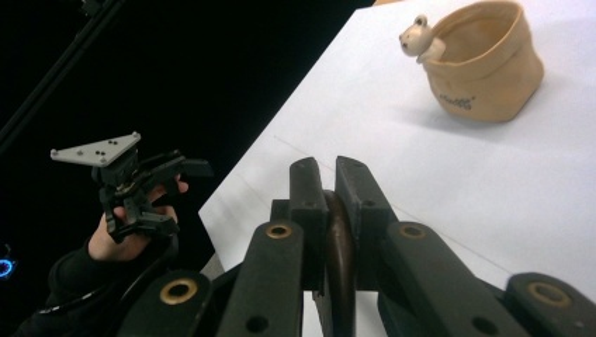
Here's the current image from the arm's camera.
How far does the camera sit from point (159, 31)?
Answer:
1010 mm
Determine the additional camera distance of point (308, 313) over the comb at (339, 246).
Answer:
212 mm
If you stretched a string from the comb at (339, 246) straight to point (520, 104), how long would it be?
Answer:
252 mm
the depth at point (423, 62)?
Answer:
261 mm
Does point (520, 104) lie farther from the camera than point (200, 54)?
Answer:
no
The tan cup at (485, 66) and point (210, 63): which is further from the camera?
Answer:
point (210, 63)
